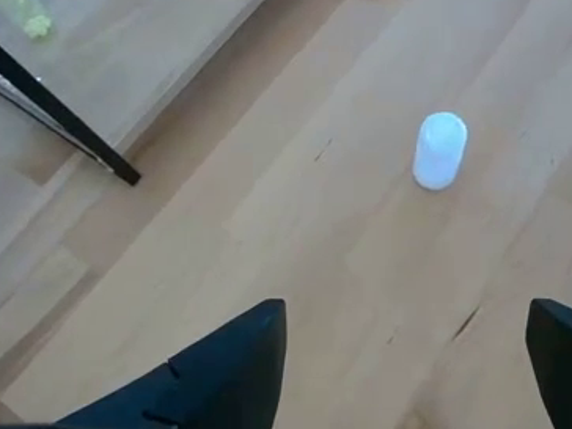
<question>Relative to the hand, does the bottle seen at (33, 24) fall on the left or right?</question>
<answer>left</answer>
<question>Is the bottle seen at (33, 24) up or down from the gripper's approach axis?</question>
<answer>up</answer>
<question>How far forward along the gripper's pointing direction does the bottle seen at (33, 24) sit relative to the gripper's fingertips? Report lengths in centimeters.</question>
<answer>32.5 cm</answer>
